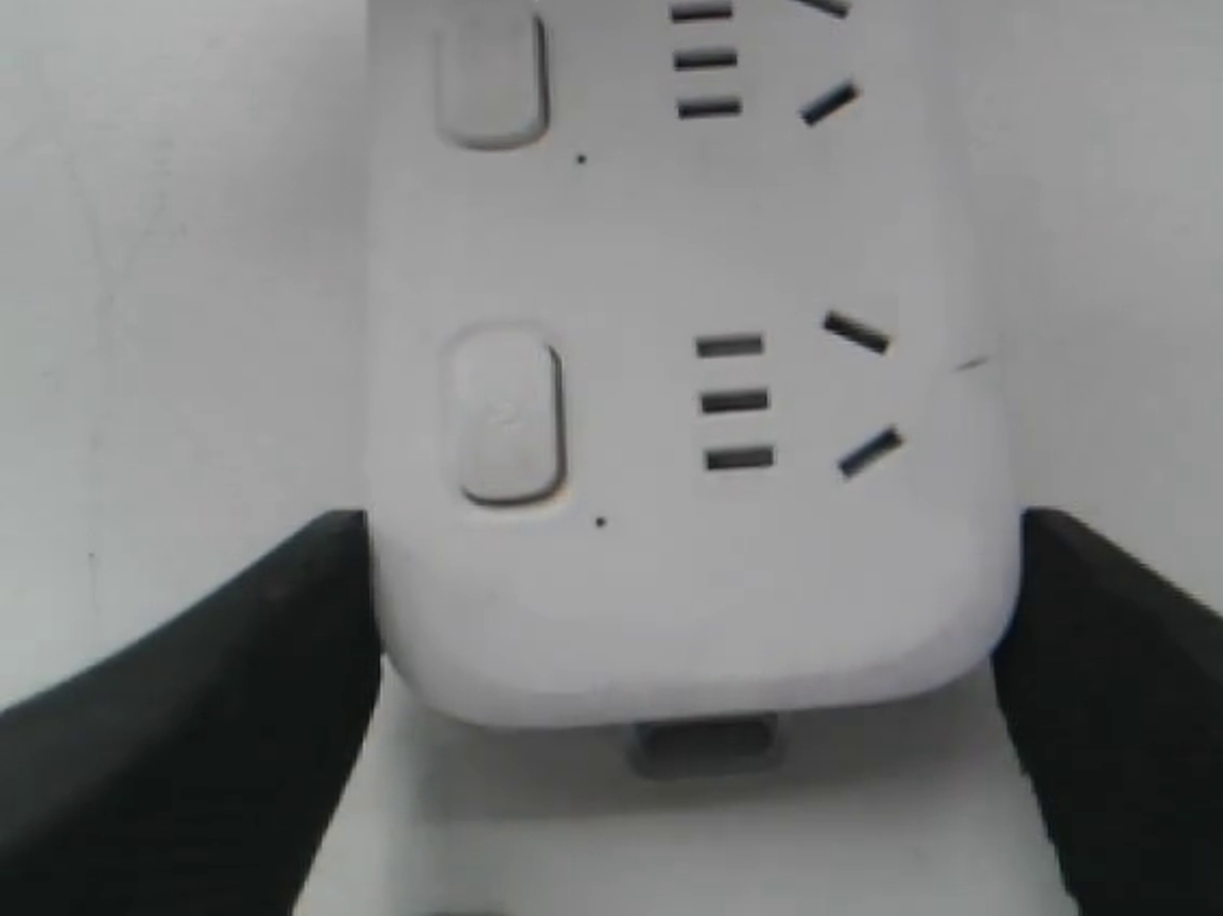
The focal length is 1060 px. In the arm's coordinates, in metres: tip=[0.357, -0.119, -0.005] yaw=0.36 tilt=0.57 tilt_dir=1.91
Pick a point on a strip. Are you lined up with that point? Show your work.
Strip: at (692, 530)
Spot straight below the gripper: (702, 633)
Gap right in the image: about -0.002 m
Gap up in the image: about 0.011 m
Image right, in the arm's axes = (cos(yaw), sin(yaw)) = (cos(0.36), sin(0.36)) = (0.936, 0.352)
Image up, in the arm's axes = (-sin(yaw), cos(yaw)) = (-0.352, 0.936)
Move = gap right * image right + gap up * image up = -0.002 * (0.936, 0.352) + 0.011 * (-0.352, 0.936) = (-0.006, 0.010) m
New position = tip + move = (0.357, -0.119) + (-0.006, 0.010) = (0.351, -0.109) m
Length of the move = sqrt((-0.006)^2 + 0.010^2) = 0.012 m
Lined up (within 0.02 m)? 0.012 < 0.02, so yes
